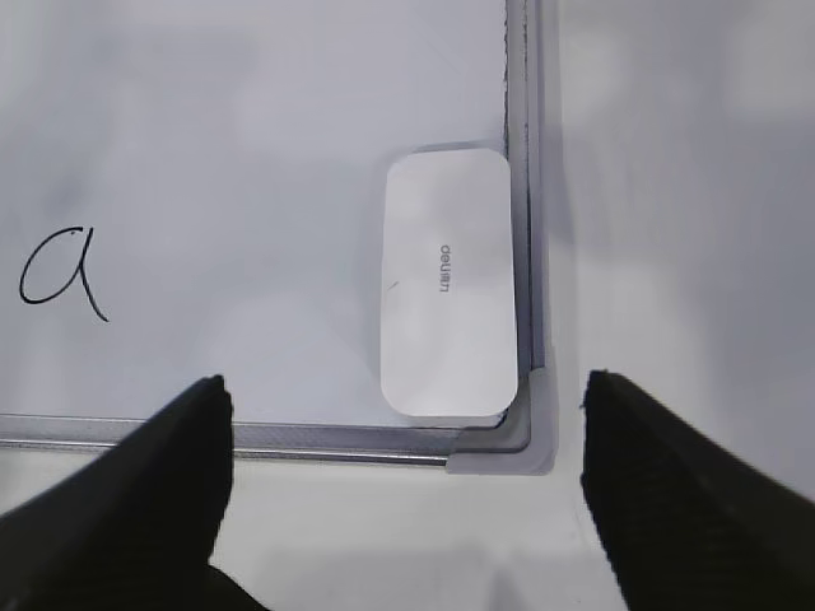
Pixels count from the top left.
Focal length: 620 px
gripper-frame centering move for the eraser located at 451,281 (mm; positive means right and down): (27, 57)
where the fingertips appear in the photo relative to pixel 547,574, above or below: above
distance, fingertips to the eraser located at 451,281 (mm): 198
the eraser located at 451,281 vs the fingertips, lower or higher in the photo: higher
